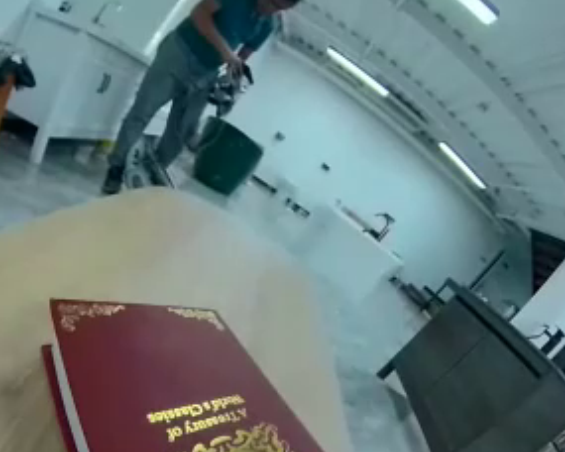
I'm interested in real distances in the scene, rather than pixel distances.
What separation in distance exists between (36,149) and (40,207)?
53.9 cm

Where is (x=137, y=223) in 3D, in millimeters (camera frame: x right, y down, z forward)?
(-247, -13, 491)

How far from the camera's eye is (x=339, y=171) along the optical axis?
18.655ft

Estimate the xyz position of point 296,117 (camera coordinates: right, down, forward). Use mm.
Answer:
(255, -2018, 5638)

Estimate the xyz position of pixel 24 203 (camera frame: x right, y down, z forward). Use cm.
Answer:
(-110.1, -16.2, 108.0)

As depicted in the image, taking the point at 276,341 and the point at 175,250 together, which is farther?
the point at 175,250

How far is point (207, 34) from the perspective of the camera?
5.075 ft

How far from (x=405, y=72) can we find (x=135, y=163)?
4.39 m

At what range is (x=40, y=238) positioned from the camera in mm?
300

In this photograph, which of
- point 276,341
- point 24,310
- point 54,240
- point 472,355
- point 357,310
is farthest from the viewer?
point 357,310

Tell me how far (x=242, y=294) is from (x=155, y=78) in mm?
1682

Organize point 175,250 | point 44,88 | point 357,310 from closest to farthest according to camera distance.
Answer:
point 175,250 → point 44,88 → point 357,310

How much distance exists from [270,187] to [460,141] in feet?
11.26

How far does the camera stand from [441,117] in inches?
179.85

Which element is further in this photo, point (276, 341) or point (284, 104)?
point (284, 104)

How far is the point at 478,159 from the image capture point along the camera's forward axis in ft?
15.13

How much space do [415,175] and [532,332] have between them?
338.7 centimetres

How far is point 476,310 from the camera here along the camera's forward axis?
4.369ft

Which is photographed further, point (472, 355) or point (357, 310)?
point (357, 310)

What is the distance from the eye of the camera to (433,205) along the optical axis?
18.197 ft

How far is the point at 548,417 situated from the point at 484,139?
4.67m

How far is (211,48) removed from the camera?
1.65m

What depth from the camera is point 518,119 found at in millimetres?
2960
